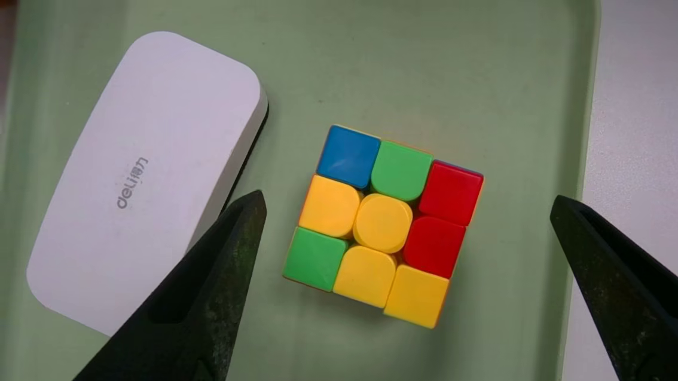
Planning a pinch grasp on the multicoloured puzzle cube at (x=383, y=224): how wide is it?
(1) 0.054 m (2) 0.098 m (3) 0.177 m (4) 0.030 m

(1)

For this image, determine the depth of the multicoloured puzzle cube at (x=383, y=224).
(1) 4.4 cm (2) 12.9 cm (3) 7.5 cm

(2)

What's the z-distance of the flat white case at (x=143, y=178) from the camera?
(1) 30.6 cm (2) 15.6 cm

(2)

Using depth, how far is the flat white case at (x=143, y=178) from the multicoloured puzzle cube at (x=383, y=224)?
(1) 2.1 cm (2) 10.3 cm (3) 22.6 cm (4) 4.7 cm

(2)

